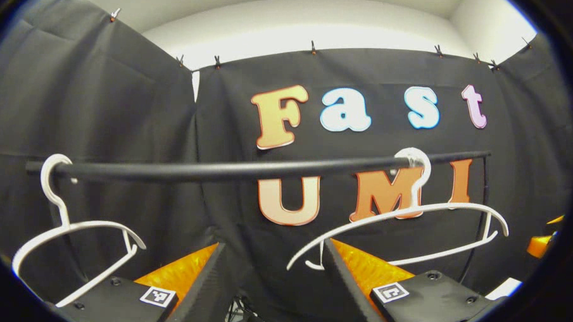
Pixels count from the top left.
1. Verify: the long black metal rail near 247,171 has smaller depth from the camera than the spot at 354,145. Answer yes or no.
yes
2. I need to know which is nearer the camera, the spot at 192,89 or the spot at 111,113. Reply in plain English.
It's the spot at 111,113.
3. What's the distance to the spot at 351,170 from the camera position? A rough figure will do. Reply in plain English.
It's roughly 21 cm from the lens.
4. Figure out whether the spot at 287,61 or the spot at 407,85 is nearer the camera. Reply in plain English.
The spot at 407,85.
